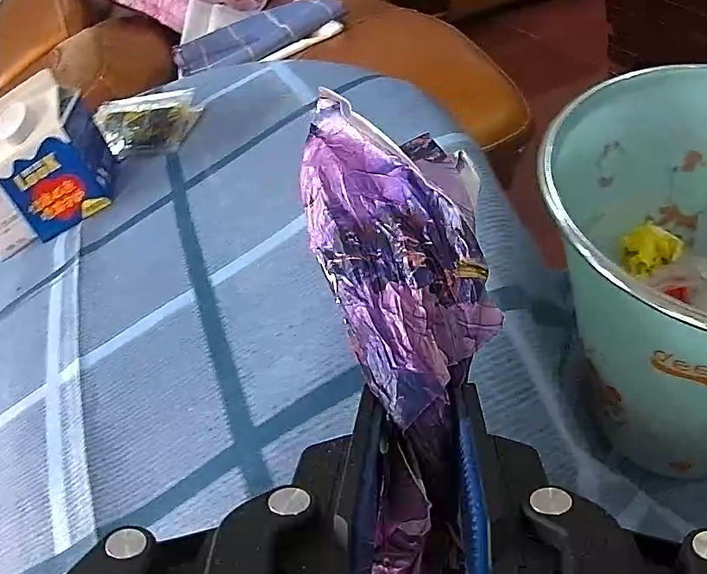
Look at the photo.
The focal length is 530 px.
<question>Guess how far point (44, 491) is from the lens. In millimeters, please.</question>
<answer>~208 mm</answer>
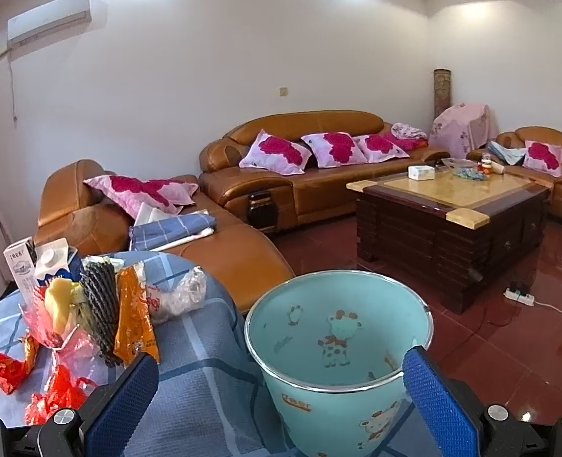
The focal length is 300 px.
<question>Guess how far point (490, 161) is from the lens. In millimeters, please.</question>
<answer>~1607 mm</answer>
